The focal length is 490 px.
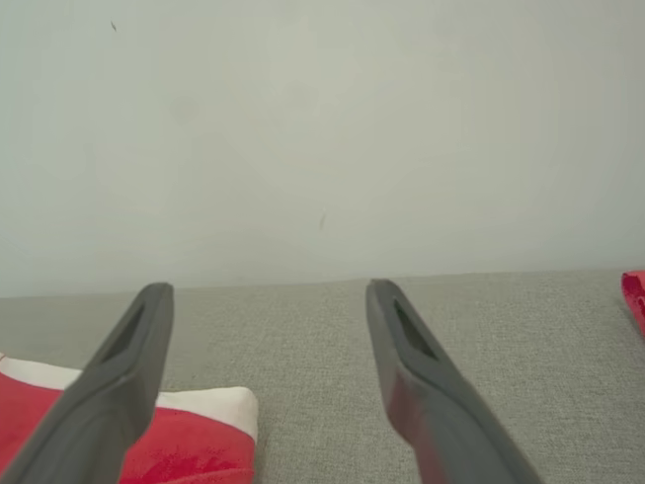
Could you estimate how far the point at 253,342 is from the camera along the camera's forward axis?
1.174 feet

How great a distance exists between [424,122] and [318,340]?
270 mm

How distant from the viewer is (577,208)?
1.689 ft

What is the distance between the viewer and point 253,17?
0.502 metres

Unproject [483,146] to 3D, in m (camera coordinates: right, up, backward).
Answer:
(0.159, 0.094, -0.509)

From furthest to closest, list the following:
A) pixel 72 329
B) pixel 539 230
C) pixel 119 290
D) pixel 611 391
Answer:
pixel 119 290 > pixel 539 230 > pixel 72 329 > pixel 611 391

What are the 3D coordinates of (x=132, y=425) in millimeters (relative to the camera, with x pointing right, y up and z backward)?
(-34, -33, -82)

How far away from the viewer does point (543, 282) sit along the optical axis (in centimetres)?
38.6

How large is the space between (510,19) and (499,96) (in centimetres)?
6.6

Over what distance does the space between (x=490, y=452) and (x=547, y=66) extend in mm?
481

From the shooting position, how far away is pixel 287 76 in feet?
1.699

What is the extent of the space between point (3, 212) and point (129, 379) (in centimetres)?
70.7

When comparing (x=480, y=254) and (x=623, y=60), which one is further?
(x=480, y=254)

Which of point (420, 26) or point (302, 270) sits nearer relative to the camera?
point (420, 26)

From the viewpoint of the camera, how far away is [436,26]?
1.565 feet

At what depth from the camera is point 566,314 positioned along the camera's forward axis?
33.6 centimetres

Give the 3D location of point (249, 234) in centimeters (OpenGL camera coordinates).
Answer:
(-9.0, 0.9, -59.4)

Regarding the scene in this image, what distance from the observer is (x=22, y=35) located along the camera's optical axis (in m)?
0.553

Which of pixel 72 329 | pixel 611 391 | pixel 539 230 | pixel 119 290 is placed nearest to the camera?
pixel 611 391

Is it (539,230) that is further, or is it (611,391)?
(539,230)

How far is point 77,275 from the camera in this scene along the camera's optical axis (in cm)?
66.9

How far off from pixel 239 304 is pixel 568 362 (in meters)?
0.258

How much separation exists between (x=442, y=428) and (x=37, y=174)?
68.0cm
